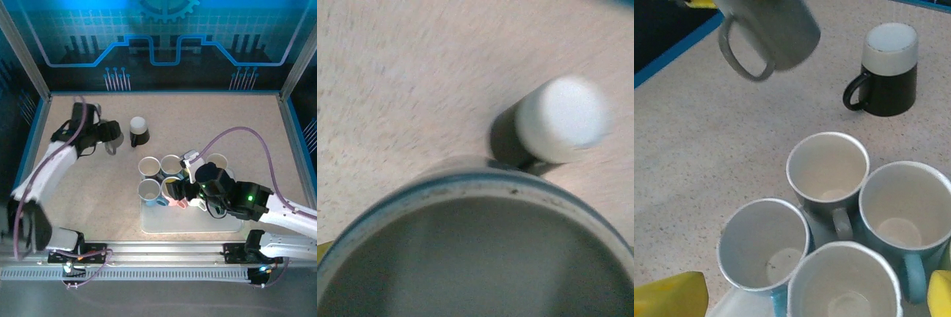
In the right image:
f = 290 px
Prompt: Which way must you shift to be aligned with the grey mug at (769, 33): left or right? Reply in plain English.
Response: The side of the gripper that the grey mug at (769, 33) is on is the left.

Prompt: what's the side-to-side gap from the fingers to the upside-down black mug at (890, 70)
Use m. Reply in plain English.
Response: With respect to the gripper tips, the lateral displacement of the upside-down black mug at (890, 70) is 0.098m to the right.

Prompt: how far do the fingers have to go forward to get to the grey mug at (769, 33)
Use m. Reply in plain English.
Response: Looking down the gripper's axis, the fingertips are behind the grey mug at (769, 33) by 0.258m.

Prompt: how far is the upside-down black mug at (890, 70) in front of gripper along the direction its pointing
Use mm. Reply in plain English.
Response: The along-axis distance from the fingertips to the upside-down black mug at (890, 70) works out to 327mm.

